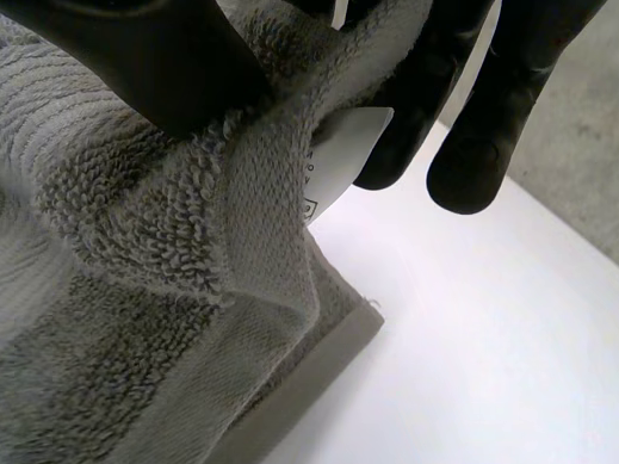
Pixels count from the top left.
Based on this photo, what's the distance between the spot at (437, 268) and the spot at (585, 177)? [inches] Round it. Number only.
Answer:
13
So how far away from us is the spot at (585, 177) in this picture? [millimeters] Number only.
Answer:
599
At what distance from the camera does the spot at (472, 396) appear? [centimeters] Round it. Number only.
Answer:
32
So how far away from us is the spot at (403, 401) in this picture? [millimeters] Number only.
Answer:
289
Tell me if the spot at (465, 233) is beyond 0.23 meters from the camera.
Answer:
Yes
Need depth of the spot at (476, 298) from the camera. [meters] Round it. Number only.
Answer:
0.40
